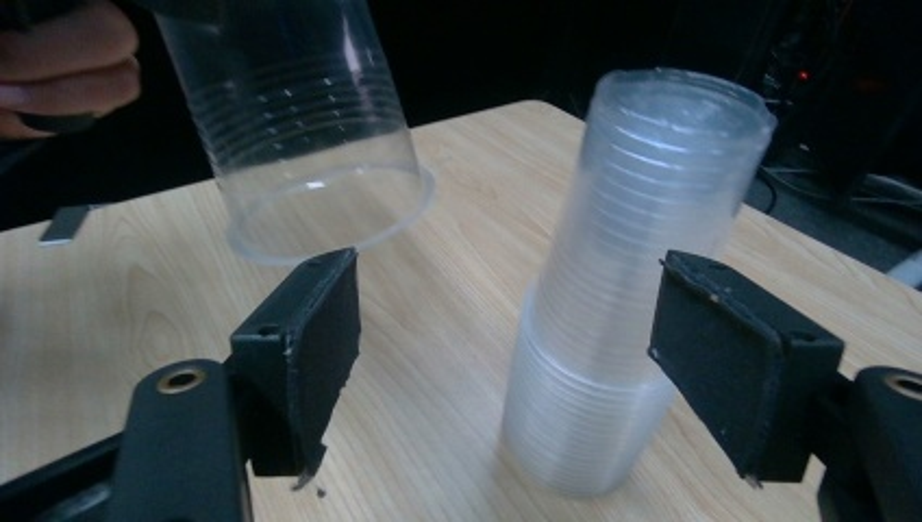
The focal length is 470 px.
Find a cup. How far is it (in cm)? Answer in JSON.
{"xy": [279, 59], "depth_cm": 12.0}
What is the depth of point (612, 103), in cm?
13.4
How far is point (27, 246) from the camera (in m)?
0.352
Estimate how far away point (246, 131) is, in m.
0.126
